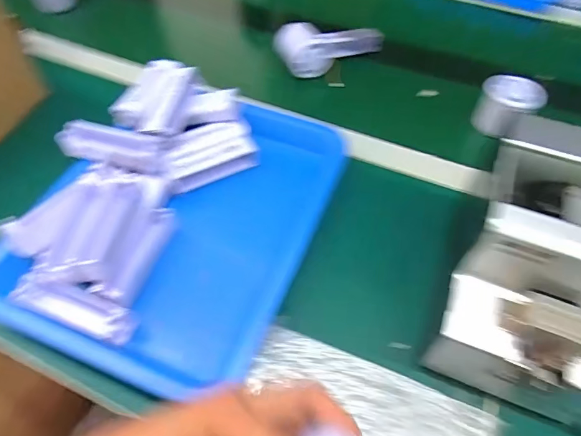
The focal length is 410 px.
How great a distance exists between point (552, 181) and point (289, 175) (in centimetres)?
25.4

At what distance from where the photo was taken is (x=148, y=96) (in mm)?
480

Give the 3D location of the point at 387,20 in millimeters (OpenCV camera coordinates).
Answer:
(261, -535, 1116)

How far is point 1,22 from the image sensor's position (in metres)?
0.476

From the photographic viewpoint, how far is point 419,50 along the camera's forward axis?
3.725 feet

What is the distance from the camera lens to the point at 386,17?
111.2 centimetres

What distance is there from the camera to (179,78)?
47.9 centimetres

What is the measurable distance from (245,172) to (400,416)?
290mm

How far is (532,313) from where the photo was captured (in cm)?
28.9

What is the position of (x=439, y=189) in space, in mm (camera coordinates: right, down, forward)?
(155, -30, 431)

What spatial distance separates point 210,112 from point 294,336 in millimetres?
276

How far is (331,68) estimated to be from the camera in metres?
0.611

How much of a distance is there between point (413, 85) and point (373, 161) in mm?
205

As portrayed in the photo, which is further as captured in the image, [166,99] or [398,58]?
[398,58]

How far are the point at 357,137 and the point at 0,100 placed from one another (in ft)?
1.375

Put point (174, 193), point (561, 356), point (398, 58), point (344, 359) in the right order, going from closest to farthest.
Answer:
point (561, 356) → point (344, 359) → point (174, 193) → point (398, 58)

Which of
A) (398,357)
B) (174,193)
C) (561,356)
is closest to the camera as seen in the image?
(561,356)

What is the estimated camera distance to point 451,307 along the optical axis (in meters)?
0.305

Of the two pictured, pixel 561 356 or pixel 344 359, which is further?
pixel 344 359

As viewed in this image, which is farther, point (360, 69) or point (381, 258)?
point (360, 69)

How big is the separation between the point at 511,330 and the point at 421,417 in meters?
0.102

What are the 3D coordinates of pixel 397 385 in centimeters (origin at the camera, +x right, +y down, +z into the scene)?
(9.0, 14.0, 34.7)

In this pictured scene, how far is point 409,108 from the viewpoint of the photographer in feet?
2.000
